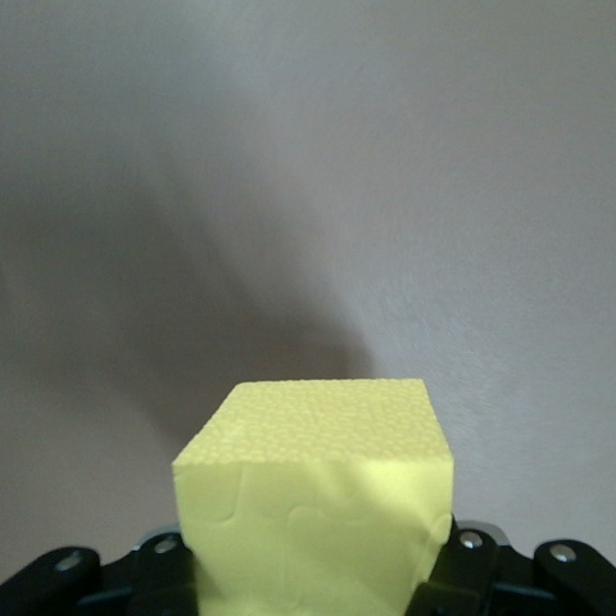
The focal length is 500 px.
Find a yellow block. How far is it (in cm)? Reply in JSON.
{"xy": [313, 487], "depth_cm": 10.2}
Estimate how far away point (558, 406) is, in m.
0.22
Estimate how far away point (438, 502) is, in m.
0.10
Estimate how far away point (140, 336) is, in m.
0.20
